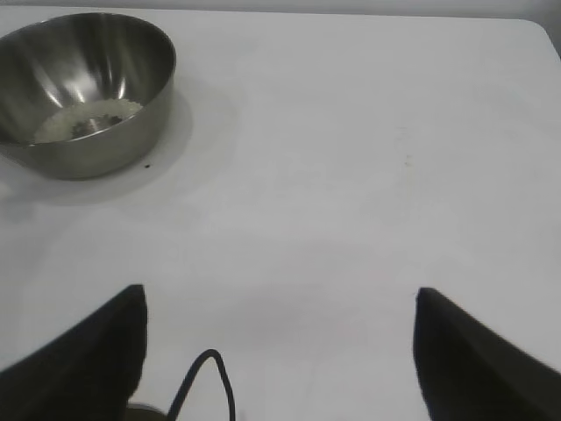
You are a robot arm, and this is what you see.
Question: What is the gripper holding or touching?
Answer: The gripper doesn't appear to be holding or touching anything.

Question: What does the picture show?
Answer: A shiny metal bowl sits at the upper left of a white tabletop, with dark gripper fingers at the lower corners and a thin dark curved piece rising from the bottom edge.

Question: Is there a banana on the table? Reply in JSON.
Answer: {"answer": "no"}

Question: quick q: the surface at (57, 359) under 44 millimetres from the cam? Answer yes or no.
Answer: no

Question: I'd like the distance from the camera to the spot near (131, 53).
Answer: 460 millimetres

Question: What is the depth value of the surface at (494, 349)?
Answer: 91 millimetres

